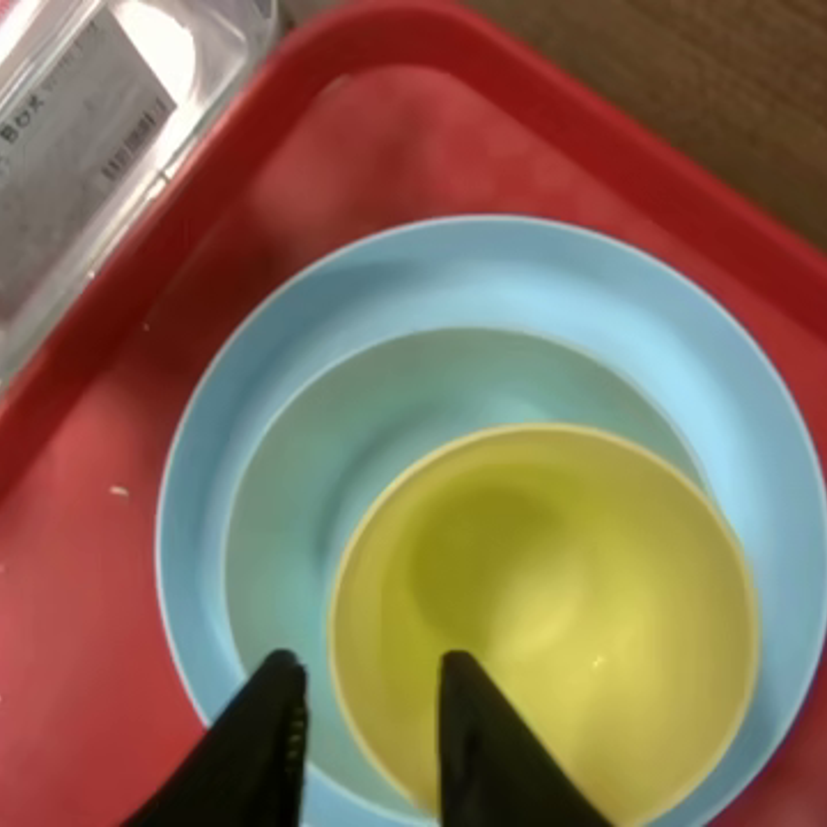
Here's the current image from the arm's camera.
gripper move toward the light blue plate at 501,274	3.9 cm right, 1.5 cm up, 15.1 cm forward
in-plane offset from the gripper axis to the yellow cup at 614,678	4.9 cm right, 4.0 cm down
